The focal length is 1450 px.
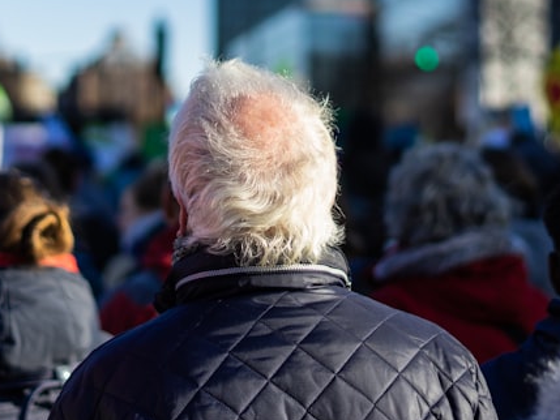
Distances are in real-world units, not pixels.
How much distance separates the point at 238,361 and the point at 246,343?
0.13 feet

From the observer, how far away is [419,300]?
15.3 ft

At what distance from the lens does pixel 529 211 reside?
7.63 meters

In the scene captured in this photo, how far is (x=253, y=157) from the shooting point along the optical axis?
2.72 metres

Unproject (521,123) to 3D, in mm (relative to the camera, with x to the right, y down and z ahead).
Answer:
(2654, -954, 15908)

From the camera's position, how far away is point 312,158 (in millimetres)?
2780

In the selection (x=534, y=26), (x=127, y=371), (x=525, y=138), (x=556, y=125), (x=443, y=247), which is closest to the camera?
(x=127, y=371)

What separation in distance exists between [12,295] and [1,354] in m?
0.19

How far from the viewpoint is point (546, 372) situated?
11.8 feet

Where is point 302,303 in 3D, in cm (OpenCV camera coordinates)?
(4, 17, 271)

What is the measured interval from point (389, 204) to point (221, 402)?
2.55 meters

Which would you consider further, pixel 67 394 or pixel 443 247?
pixel 443 247

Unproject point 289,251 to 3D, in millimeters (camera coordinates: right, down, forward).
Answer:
(17, 77, 2734)

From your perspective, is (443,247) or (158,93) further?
(158,93)

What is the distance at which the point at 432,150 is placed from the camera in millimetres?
5165

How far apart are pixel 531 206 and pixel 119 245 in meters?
3.23

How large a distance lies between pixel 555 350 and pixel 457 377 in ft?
3.20

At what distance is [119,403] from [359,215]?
231 inches

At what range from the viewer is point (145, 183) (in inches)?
291

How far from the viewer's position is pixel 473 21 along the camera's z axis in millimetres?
73079

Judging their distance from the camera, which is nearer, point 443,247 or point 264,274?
point 264,274

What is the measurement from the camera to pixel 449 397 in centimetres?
273

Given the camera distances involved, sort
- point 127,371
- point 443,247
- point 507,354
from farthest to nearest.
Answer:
point 443,247
point 507,354
point 127,371
